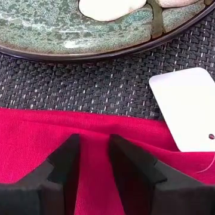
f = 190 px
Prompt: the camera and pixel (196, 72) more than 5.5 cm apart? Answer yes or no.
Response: yes

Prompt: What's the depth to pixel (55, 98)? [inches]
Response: approximately 4.4 in

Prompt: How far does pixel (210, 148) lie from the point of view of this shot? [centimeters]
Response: approximately 10.9 cm

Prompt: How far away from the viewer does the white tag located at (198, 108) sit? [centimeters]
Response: approximately 11.4 cm

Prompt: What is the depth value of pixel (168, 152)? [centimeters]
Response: approximately 10.5 cm

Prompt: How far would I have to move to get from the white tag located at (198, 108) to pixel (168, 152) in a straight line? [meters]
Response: approximately 0.030 m

